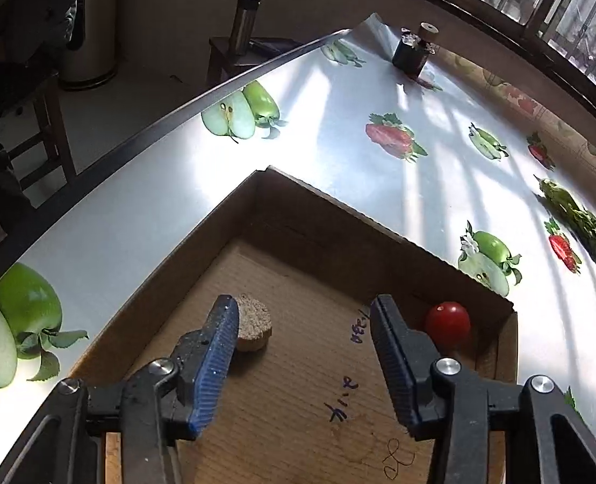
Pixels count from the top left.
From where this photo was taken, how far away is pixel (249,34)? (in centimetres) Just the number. 90.9
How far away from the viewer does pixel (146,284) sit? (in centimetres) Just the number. 14.3
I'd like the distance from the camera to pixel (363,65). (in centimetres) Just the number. 44.9
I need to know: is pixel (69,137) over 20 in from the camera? yep
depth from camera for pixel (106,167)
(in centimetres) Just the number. 19.8
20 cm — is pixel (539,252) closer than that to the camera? nope
